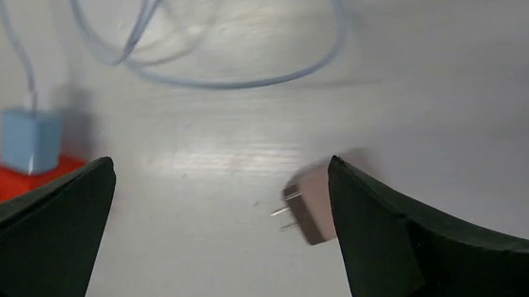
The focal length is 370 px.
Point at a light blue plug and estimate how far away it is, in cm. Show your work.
Pixel: (31, 134)
Endpoints: (30, 174), (31, 111)
Apparent span = sqrt((31 - 30)^2 + (174 - 111)^2) = 63 px
Physical span: about 4.7 cm
Distance from the camera = focal length * physical span / apparent span = 370 * 4.7 / 63 = 27.6 cm
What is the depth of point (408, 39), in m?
0.22
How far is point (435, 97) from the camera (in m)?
0.22
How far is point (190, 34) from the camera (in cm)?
26.6
